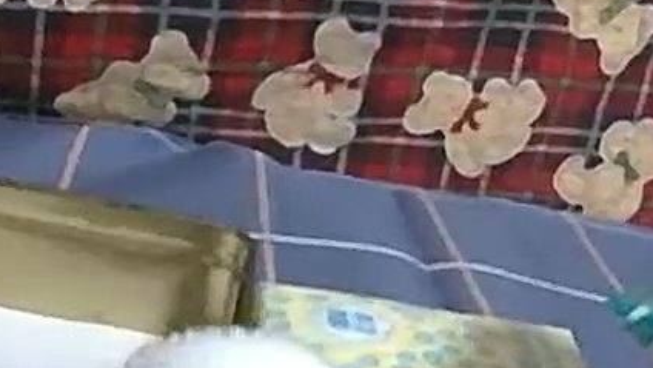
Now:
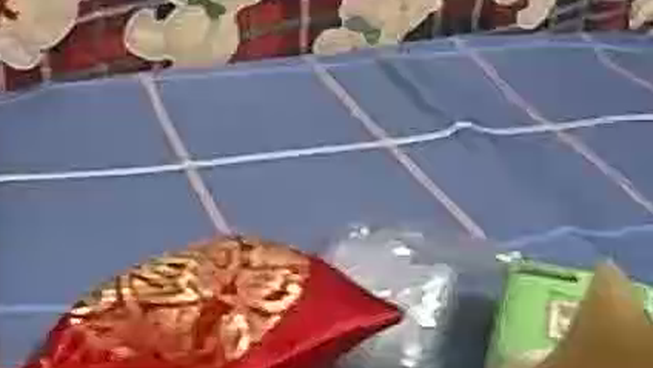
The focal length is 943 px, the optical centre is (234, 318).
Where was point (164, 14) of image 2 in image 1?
[591, 165]
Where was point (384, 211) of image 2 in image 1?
out of view
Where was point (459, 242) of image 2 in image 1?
out of view
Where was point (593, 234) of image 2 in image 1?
out of view
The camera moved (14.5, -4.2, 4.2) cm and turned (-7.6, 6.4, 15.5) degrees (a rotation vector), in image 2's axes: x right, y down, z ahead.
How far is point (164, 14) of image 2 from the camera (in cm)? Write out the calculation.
Same point in image 1: (591, 165)
Lens distortion: too large to triangulate
Depth ≈ 46.7 cm
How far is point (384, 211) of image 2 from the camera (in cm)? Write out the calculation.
Same point in image 1: out of view, so can't triangulate
Depth ≈ 35.9 cm
